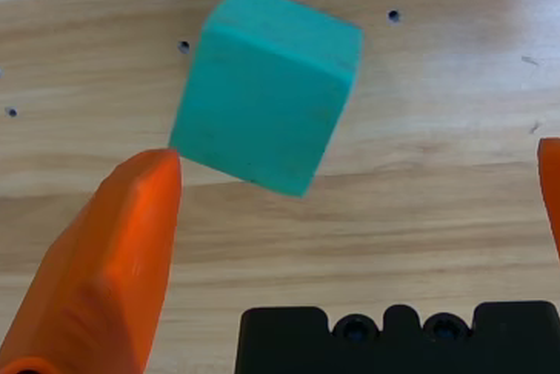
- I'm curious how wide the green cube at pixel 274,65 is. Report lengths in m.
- approx. 0.04 meters
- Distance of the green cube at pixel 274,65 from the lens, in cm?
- approx. 15 centimeters
